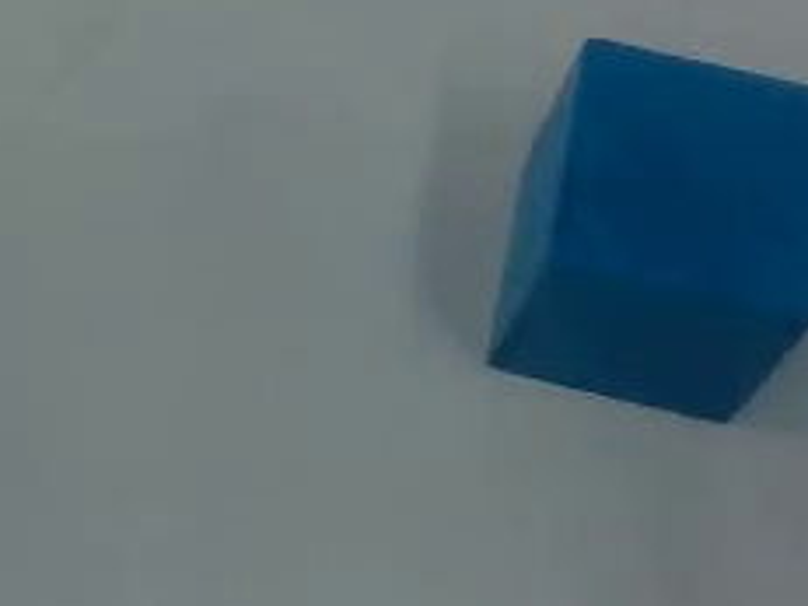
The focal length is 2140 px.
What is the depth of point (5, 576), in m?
0.406
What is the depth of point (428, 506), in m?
0.416
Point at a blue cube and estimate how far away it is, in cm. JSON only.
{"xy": [669, 225], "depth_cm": 38.4}
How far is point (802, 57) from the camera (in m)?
0.462
